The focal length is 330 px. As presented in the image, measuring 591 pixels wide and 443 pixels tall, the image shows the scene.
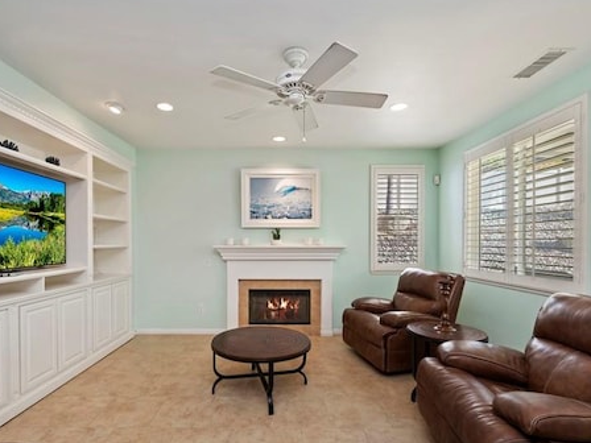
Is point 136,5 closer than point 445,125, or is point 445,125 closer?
point 136,5

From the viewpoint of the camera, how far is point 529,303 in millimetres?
3033

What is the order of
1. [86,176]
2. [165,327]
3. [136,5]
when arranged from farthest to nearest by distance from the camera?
[165,327]
[86,176]
[136,5]

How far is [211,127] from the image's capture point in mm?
3727

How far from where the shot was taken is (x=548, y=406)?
1.45 m

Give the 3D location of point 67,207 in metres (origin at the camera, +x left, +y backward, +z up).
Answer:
(2.44, -3.35, 0.14)

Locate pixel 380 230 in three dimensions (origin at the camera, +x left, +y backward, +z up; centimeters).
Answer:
(-120, -475, -14)

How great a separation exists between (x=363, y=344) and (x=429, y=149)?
294cm

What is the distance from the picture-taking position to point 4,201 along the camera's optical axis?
8.24ft

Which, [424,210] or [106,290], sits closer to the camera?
[106,290]

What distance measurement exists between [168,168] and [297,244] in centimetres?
214

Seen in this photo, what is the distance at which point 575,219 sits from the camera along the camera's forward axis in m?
2.62

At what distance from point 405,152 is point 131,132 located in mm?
3651

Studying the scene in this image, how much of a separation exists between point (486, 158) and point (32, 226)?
460 cm

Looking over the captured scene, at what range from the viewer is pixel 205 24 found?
2.01m

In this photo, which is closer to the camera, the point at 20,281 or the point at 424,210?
the point at 20,281

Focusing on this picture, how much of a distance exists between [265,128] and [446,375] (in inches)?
118

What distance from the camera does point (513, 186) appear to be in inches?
130

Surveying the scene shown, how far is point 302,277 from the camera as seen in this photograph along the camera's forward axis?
4545 millimetres

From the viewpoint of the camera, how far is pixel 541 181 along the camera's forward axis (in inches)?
117

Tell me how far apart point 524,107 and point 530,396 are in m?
2.72

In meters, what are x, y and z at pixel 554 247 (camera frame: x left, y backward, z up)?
(-2.13, -2.81, -0.22)

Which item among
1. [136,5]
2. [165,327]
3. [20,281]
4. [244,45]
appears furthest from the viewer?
[165,327]
